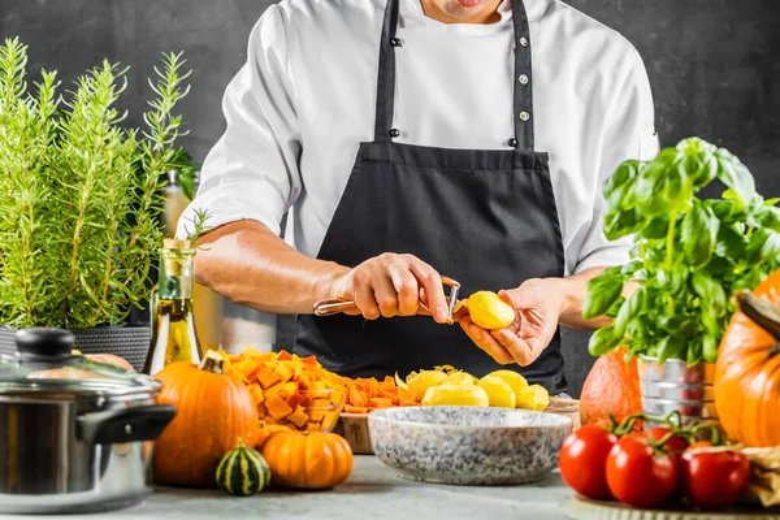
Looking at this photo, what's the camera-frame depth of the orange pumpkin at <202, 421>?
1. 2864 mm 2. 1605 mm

2

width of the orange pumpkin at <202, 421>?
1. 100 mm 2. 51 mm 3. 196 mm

1

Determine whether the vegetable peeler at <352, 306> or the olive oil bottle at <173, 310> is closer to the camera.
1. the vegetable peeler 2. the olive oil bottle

2

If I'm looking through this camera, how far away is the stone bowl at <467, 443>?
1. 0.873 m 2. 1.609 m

2

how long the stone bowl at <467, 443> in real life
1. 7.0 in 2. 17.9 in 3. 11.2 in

1

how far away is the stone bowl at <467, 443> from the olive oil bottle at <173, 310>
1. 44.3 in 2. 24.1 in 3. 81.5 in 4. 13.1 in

4

